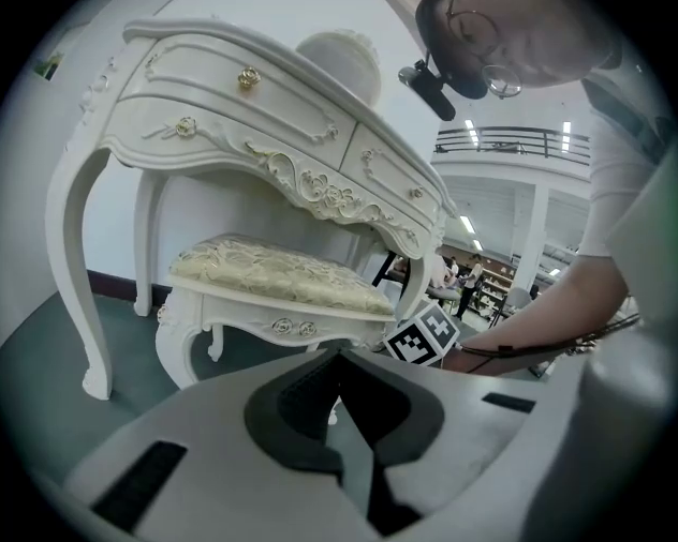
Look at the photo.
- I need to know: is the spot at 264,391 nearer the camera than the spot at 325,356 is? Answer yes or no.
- Yes.
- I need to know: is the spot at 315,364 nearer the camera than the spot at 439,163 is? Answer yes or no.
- Yes.
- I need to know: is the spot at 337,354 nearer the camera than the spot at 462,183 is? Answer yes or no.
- Yes.
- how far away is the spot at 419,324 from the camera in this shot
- 19.7 cm.
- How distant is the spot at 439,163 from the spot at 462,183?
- 65.7 cm.
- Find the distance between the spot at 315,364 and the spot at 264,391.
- 3.4 cm.
